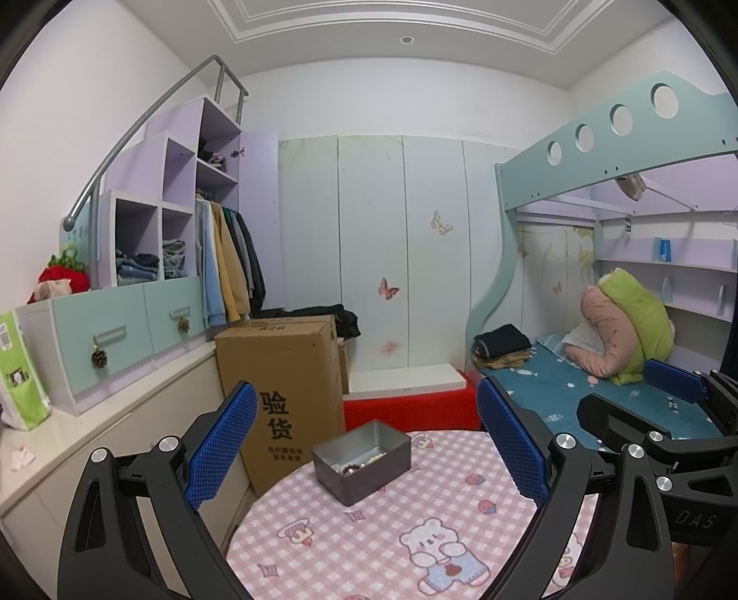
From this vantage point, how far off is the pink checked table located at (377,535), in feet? Measured from the camera, the pink checked table located at (377,535) is 1.0 ft away.
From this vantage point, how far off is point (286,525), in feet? Measured from the camera, point (286,525) is 1.0 ft away.
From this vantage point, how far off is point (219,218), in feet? Measured from the camera, point (219,218) is 3.9 ft away.
